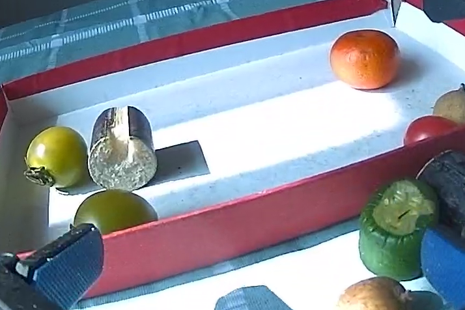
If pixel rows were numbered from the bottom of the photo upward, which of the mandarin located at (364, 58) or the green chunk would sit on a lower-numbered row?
The green chunk
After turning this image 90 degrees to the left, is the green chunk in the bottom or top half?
Top
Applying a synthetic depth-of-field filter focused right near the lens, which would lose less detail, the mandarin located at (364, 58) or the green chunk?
The green chunk
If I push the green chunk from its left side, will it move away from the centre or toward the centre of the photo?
Away from the centre
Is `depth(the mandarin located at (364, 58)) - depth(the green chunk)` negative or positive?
Positive
